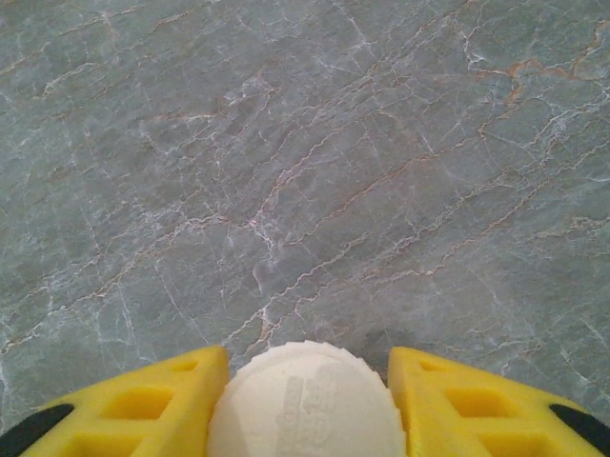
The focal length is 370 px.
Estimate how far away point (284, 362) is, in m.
0.08
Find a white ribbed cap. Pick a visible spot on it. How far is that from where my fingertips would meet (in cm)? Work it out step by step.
Where the fingertips would meet: at (310, 365), depth ≈ 9.3 cm
White ribbed cap: at (305, 415), depth ≈ 7.3 cm
Ahead = object depth − fingertip depth = 7.3 − 9.3 = -2.0 cm
Right of the fingertips ≈ -0.1 cm
Down from the fingertips ≈ 0.2 cm
Straight-line distance = √(ahead² + right² + down²) = √((-2.0)² + (-0.1)² + 0.2²) = 2.0 cm
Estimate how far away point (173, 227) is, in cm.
19.3
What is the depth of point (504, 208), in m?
0.17
